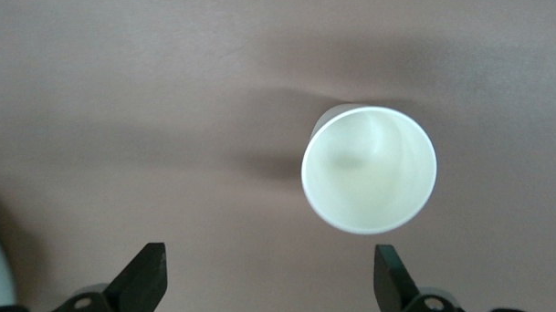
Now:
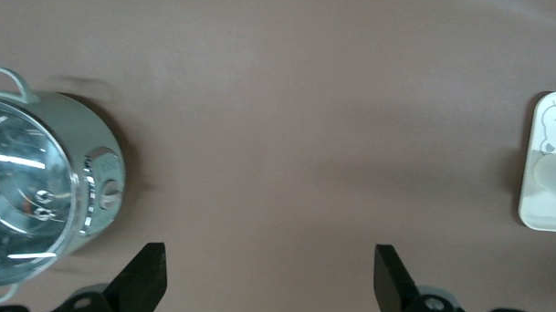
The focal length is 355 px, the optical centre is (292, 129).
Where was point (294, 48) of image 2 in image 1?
[332, 53]
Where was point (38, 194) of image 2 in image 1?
out of view
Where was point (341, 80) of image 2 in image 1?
[423, 116]
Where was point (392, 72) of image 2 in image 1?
[522, 100]
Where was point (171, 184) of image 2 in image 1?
hidden
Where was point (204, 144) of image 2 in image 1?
[162, 232]
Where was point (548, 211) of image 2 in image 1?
out of view
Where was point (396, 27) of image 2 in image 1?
[541, 10]
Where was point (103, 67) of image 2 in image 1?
out of view
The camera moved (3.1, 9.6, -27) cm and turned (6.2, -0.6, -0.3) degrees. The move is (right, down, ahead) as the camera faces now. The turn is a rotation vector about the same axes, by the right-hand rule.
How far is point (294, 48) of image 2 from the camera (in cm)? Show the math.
Match in image 1: (332, 53)
Lens distortion: small
Without the rotation = (332, 53) rotated by (-6.2, 0.6, 0.3) degrees = (335, 93)
Parallax in y = 93 − 48 = 45 px
Pixels from centre = 93 − 129 = -36 px
Depth = (focal length × move down − pixels from centre × move ahead) ÷ parallax = (355 × 9.6 − (-36) × (-27)) ÷ 45 = (3408 − 972) ÷ 45 = 2436 ÷ 45 = 54.1 cm
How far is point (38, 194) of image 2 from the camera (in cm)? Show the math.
Match in image 1: out of view, so can't triangulate
Depth by eye ≈ 51.2 cm
